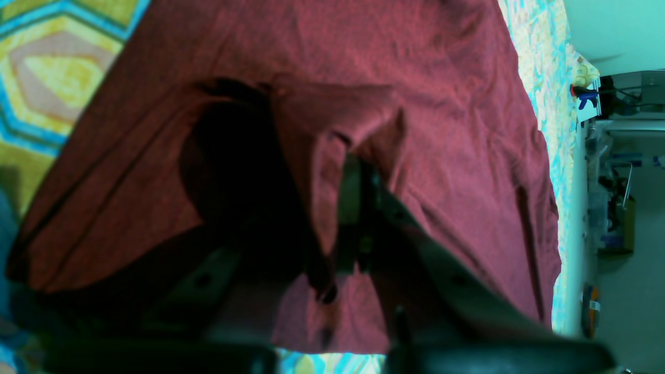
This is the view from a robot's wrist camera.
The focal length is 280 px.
Looking through the camera, the spot at (23,40) is about 66 mm away.
The distance from the spot at (105,86) to the spot at (411,335) is 107 mm.
Judging by eye, the spot at (362,251) is 97 mm from the camera.
The z-distance from the camera to the spot at (623,16) is 664 mm.
The range from the camera to the spot at (419,337) is 69 mm.
The spot at (105,86) has a depth from the camera of 78 mm.
Looking through the camera, the spot at (427,250) is about 73 mm away.
